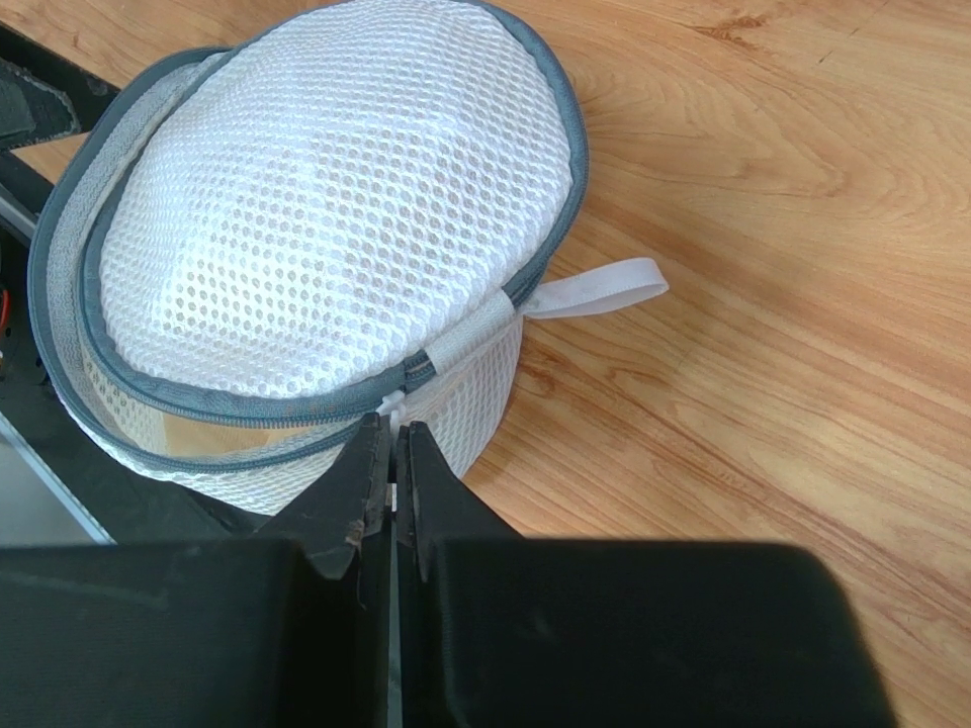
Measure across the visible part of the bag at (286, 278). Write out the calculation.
Real span ~ 15.7 cm
Edge pixels: (57, 388), (584, 136)
Apparent span = sqrt((584 - 57)**2 + (388 - 136)**2) = 584 px
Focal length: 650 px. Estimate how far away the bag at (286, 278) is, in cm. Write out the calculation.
Depth = focal length * real span / apparent span = 650 * 15.7 / 584 = 17.5 cm
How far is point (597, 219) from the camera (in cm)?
25.3
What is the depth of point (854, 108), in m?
0.21
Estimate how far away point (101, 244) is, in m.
0.19
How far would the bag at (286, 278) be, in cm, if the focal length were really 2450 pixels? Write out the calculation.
Depth = focal length * real span / apparent span = 2450 * 15.7 / 584 = 65.9 cm
